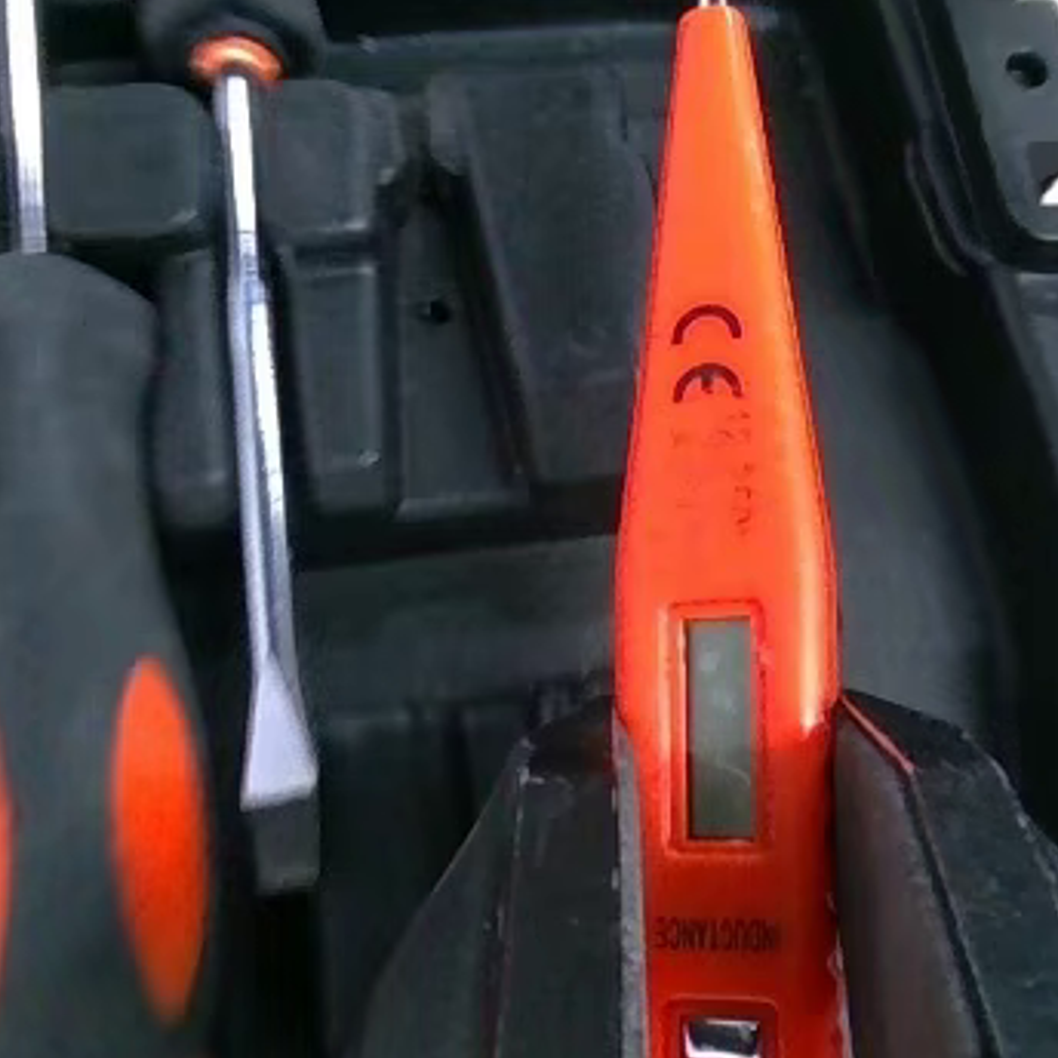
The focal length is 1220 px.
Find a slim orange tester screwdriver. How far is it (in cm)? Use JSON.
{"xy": [721, 548], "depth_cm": 9.2}
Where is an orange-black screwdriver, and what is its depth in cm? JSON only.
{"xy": [56, 948], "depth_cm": 10.2}
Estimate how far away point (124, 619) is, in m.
0.114
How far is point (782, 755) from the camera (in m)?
0.089
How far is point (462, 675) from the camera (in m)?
0.131
